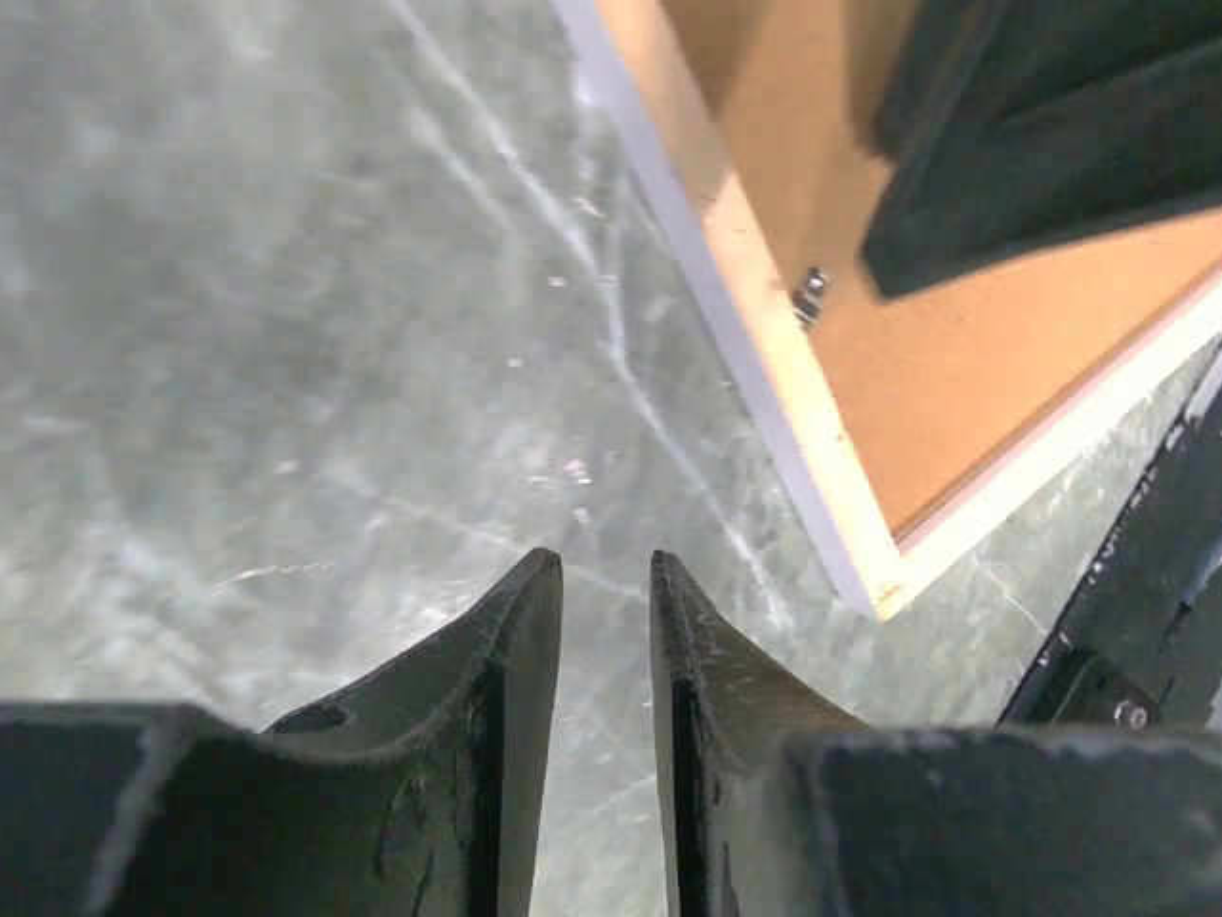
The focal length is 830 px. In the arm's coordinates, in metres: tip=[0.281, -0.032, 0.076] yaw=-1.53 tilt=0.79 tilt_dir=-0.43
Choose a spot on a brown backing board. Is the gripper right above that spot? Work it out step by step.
Brown backing board: pixel (951, 363)
Spot straight below the gripper: (499, 479)
Offset right in the picture ≈ 0.143 m
Offset up in the picture ≈ 0.027 m
Picture right, in the arm's axes = (cos(yaw), sin(yaw)) = (cos(-1.53), sin(-1.53)) = (0.041, -0.999)
Picture up, in the arm's axes = (-sin(yaw), cos(yaw)) = (0.999, 0.041)
Move = offset right * picture right + offset up * picture up = 0.143 * (0.041, -0.999) + 0.027 * (0.999, 0.041) = (0.033, -0.142) m
Target = tip + move = (0.281, -0.032) + (0.033, -0.142) = (0.314, -0.174) m
Distance to move = sqrt(0.033^2 + (-0.142)^2) = 0.146 m
Lined up (within 0.02 m)? 0.146 >= 0.02, so no
